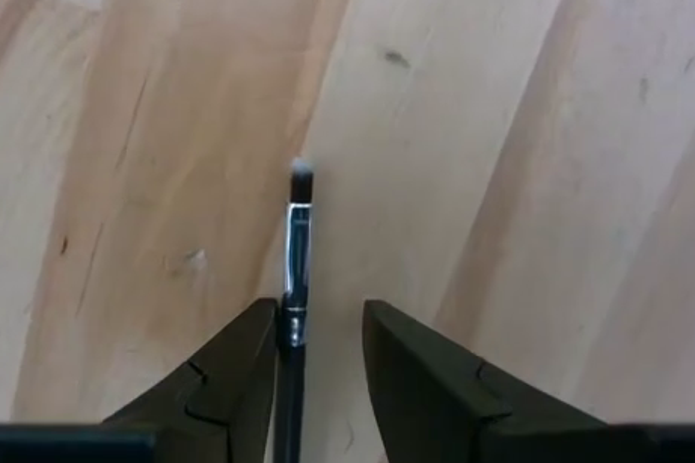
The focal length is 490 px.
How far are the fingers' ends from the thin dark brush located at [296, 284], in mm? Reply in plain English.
Straight-line range from the fingertips to the thin dark brush located at [296, 284]: 18 millimeters.

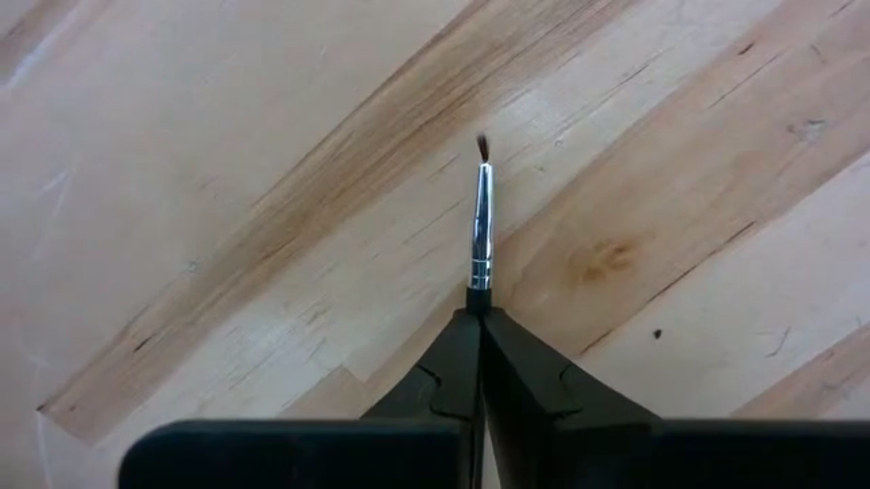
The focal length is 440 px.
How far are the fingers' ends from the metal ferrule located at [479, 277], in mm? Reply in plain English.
Straight-line range from the fingertips to the metal ferrule located at [479, 277]: 12 millimeters.

